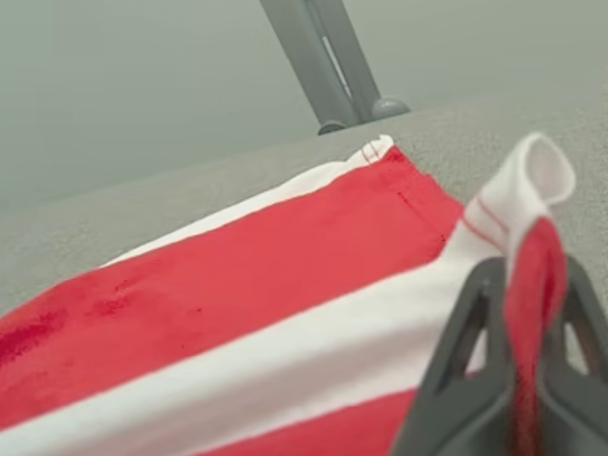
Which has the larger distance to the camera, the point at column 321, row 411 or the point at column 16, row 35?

the point at column 16, row 35

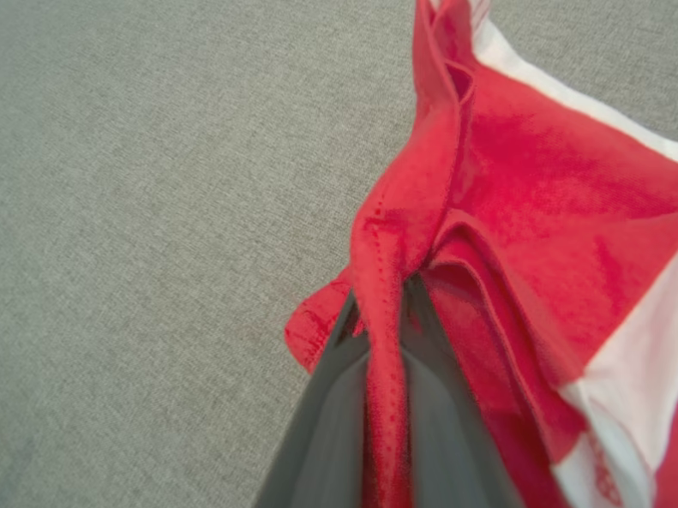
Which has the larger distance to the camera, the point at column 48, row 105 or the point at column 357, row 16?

the point at column 48, row 105

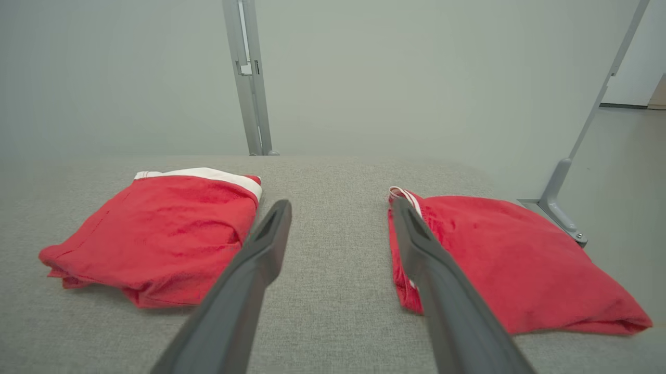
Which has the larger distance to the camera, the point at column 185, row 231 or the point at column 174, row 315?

the point at column 185, row 231

